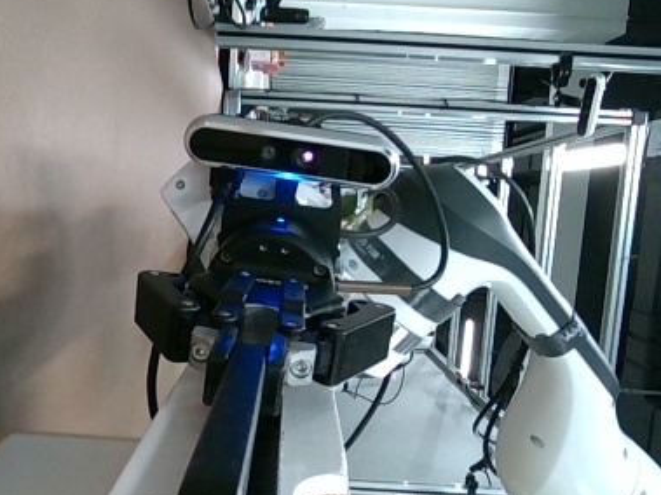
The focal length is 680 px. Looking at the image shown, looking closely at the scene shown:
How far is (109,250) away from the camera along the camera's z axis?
629 mm

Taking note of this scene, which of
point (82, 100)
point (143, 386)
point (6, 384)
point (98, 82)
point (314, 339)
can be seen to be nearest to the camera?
point (314, 339)

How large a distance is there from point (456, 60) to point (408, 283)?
0.992m

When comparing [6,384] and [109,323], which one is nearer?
[6,384]

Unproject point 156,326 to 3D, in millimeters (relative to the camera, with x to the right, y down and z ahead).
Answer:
(-80, 37, 302)

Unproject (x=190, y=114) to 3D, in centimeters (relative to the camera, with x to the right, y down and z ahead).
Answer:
(-23.3, -22.0, 111.7)

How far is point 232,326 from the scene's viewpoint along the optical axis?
0.265 m

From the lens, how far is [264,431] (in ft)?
0.731

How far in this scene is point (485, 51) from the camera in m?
1.402

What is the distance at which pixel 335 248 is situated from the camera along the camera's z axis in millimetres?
368

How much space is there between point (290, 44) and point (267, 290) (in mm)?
1146

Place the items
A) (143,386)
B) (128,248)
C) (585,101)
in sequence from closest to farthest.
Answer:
(128,248), (143,386), (585,101)

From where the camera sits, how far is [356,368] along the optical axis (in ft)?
1.047

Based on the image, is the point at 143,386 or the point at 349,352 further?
the point at 143,386

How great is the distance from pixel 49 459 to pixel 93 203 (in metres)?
0.278

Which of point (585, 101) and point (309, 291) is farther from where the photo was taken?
point (585, 101)

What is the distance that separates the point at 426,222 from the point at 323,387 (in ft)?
0.814

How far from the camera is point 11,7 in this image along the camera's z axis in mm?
386

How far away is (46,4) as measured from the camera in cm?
44.1

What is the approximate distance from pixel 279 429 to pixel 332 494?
0.090ft

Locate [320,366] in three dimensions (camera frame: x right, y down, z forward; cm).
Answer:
(-0.5, 5.2, 29.4)

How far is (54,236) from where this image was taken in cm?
47.5

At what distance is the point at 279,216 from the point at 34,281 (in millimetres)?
196
